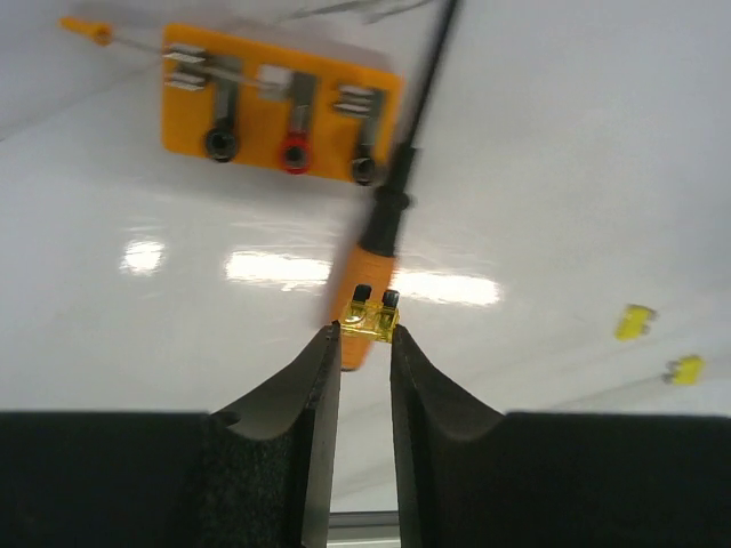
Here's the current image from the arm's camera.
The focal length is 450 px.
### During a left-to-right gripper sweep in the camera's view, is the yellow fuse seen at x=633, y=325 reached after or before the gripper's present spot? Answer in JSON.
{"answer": "after"}

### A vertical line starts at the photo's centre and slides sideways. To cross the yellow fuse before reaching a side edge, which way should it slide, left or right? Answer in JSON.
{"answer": "right"}

